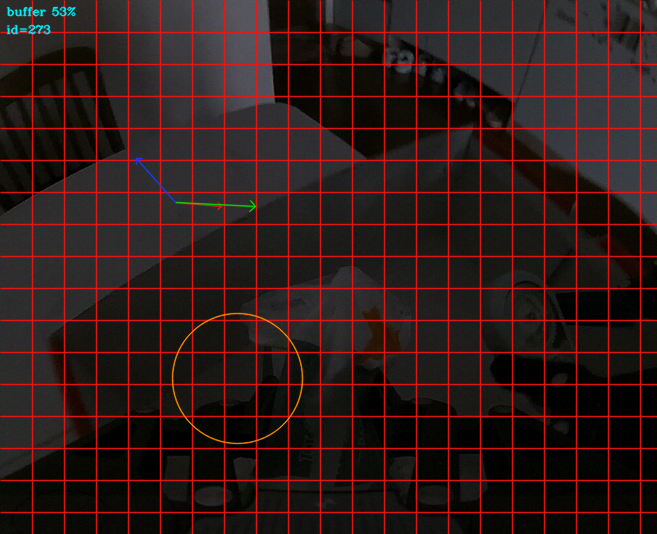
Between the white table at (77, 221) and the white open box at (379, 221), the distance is 299 millimeters.
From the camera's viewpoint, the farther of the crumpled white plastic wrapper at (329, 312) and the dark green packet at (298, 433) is the crumpled white plastic wrapper.
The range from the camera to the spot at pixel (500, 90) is 1660 millimeters.
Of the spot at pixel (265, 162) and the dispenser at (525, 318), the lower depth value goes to the dispenser at (525, 318).
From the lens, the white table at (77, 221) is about 323 millimeters away.
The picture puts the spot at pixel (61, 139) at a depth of 811 millimeters.
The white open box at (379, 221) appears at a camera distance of 248 millimeters.
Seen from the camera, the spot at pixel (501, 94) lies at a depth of 1667 millimeters.
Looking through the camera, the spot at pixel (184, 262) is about 167 millimeters away.
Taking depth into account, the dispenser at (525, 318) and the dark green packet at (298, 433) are 128 millimeters apart.
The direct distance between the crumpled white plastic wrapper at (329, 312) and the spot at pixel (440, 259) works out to 201 millimeters.
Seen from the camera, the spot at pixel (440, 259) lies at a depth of 299 millimeters.
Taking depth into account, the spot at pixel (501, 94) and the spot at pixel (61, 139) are 1916 millimeters apart.
